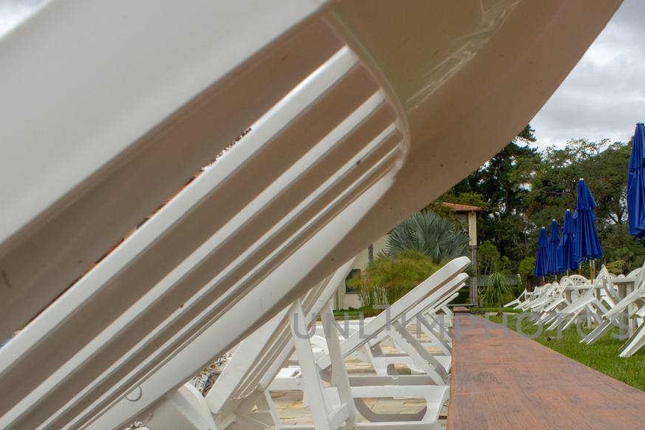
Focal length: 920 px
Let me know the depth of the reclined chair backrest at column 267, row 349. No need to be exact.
294 cm.
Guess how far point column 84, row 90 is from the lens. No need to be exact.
120 cm.
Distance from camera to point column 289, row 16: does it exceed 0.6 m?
Yep.
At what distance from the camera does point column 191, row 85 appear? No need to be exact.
119 cm.
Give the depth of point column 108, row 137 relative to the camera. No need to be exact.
120 cm.
